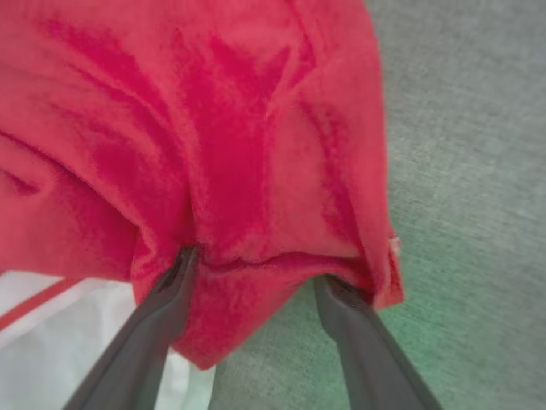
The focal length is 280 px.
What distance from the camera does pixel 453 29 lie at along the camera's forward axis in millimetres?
98

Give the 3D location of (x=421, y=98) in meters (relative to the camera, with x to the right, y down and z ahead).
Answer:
(0.050, -0.036, 0.099)

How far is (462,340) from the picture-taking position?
4.21 inches

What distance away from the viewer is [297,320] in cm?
11.4

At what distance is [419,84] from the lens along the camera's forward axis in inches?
3.91

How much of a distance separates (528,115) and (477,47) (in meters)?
0.028

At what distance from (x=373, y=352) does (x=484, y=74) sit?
3.79 inches

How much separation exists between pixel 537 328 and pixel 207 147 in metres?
0.131

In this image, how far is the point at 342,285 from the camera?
3.52 inches

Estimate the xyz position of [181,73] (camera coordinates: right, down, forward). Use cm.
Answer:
(-3.1, -4.5, 9.3)

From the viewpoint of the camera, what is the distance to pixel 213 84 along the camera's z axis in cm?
9.3

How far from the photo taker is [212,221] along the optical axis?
0.321 feet

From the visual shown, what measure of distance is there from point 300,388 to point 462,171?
104 millimetres

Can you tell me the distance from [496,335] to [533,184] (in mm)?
54

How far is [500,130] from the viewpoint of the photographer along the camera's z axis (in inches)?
3.88

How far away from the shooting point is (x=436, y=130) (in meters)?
0.100

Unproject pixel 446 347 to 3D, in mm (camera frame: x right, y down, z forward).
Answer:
(64, 52, 108)
